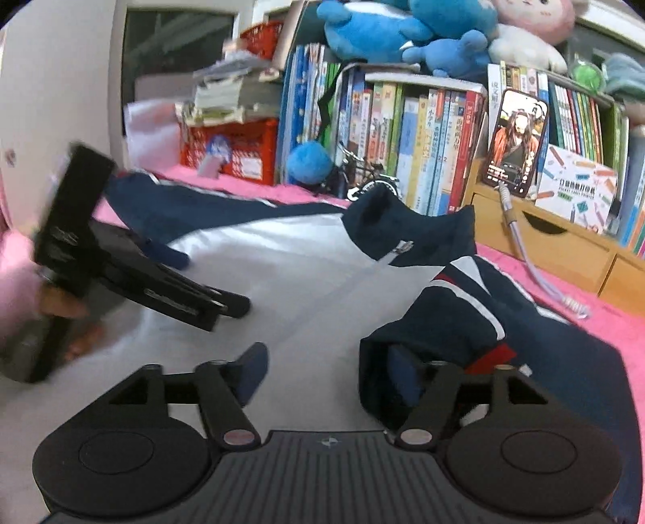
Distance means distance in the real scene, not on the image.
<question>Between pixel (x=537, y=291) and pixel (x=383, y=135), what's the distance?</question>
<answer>The distance is about 33.9 centimeters.</answer>
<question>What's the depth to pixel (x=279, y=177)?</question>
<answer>Depth: 56.7 centimeters.</answer>
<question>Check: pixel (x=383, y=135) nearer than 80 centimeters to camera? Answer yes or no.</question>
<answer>yes</answer>
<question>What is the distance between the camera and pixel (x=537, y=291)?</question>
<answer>I'd estimate 31.0 centimeters.</answer>
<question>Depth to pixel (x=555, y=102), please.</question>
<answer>Depth: 30.0 centimeters.</answer>
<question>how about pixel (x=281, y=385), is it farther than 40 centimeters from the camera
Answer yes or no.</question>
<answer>no</answer>
